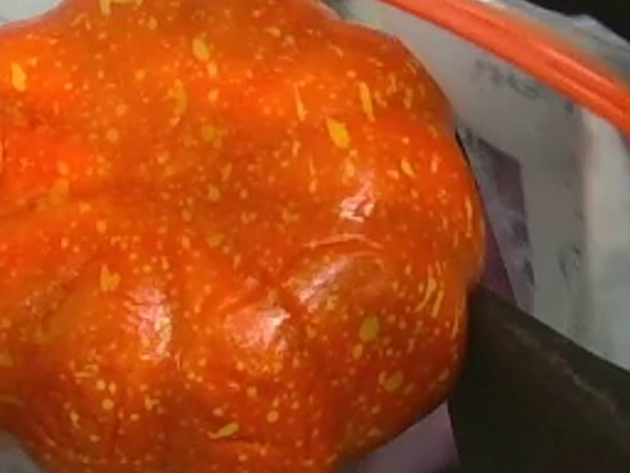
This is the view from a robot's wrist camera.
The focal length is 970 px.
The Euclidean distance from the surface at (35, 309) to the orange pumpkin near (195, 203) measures 0.02 meters.
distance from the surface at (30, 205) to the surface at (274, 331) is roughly 0.03 meters
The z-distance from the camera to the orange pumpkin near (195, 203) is 0.12 meters.
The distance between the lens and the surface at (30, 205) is 0.12 meters.
